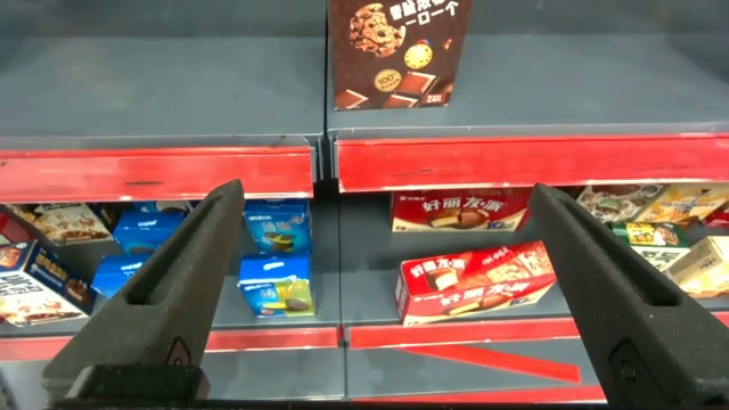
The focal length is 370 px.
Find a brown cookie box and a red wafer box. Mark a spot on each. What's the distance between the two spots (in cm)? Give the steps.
Brown cookie box: pixel (378, 29), depth ≈ 25.7 cm
Red wafer box: pixel (499, 278), depth ≈ 55.1 cm
Difference in the image plane ≈ 30.4 cm
Depth difference = 55.1 − 25.7 = 29.4 cm
Total distance = √(difference in the image plane² + depth difference²) = √(30.4² + 29.4²) = 42.3 cm
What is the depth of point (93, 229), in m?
0.633
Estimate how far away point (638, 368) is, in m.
0.074
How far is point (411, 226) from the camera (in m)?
0.704
